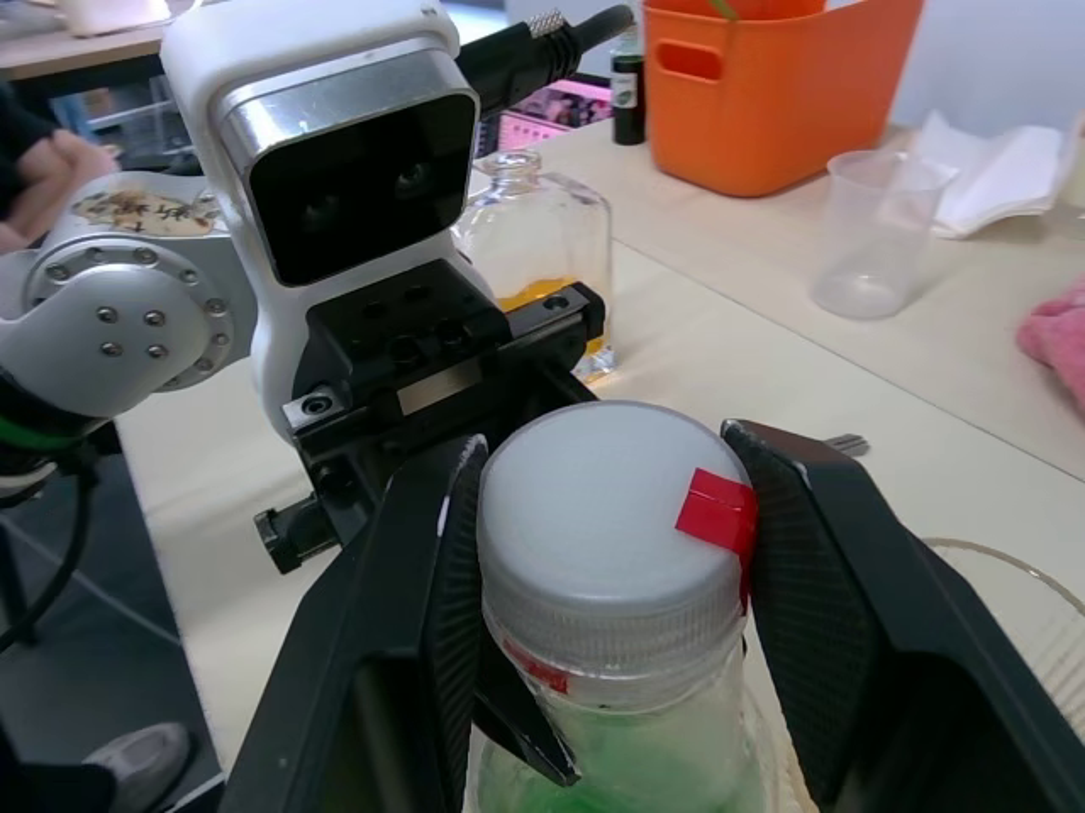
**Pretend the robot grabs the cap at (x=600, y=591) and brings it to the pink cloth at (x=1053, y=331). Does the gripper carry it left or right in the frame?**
right

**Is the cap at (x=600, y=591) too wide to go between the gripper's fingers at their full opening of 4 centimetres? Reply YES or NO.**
NO.

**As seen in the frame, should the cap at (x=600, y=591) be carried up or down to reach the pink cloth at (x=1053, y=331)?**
up

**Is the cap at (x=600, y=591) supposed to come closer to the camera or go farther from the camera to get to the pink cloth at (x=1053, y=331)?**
farther

